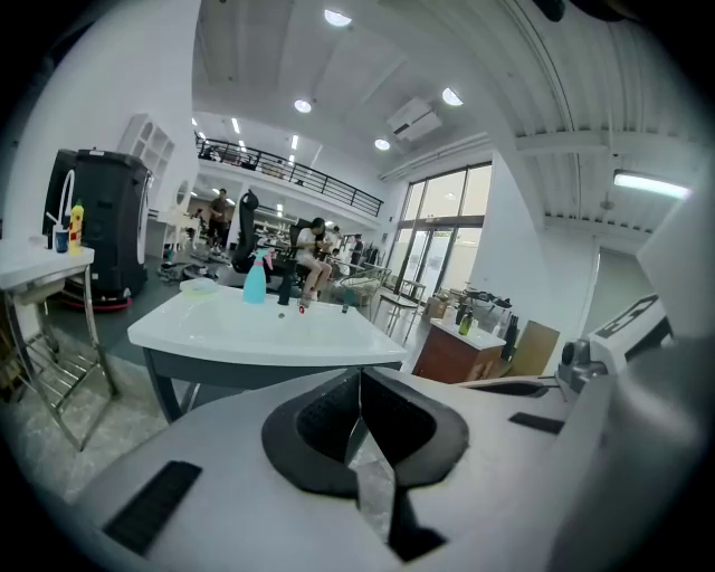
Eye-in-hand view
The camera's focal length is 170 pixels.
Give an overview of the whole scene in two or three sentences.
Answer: This is a wide fisheye view of a large white indoor space with ceiling lights, tall windows and an upper level behind a dark railing. A white basin stands in front of the gripper, with a small metal-legged stand and a large black machine to the left and a brown cabinet with a light top to the right. Several people are further back in the room, including one who is seated.
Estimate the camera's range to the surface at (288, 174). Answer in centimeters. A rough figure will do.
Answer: Approximately 519 centimeters.
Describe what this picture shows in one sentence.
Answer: A gripper is held in front of a white sink-like basin with a teal spray bottle on it, inside a bright, high-ceilinged room with people in the background.
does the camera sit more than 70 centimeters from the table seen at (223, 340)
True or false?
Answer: False.
